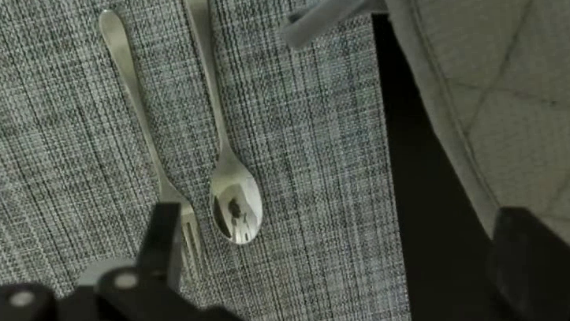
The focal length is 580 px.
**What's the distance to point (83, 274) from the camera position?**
37.7 centimeters

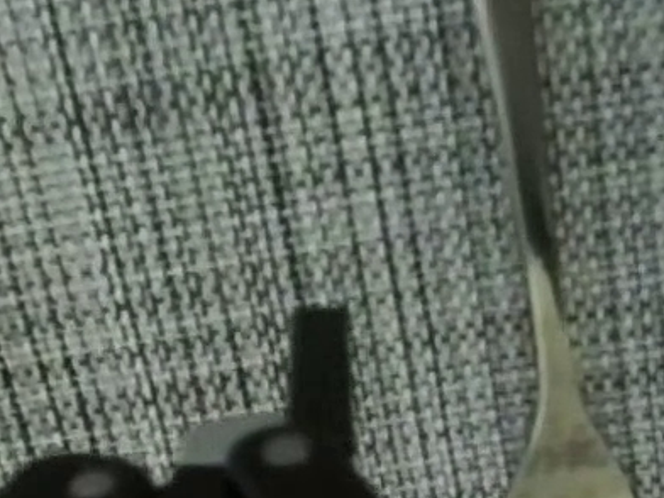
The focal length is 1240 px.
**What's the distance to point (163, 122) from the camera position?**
17.4 centimeters

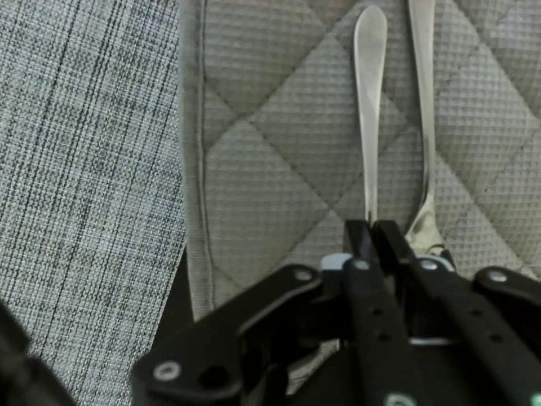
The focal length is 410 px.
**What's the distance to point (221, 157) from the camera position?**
16.8 centimeters

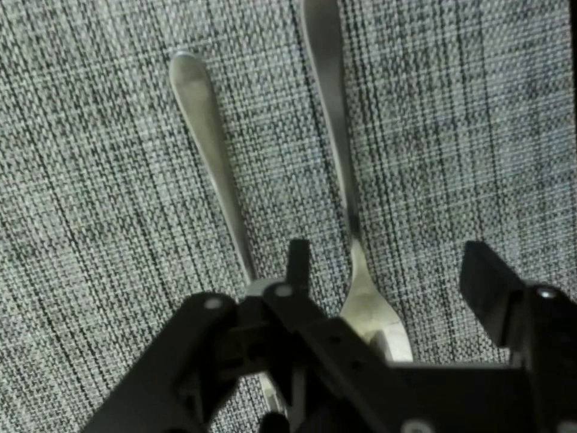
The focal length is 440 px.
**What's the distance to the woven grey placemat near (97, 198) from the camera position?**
16.7 centimeters

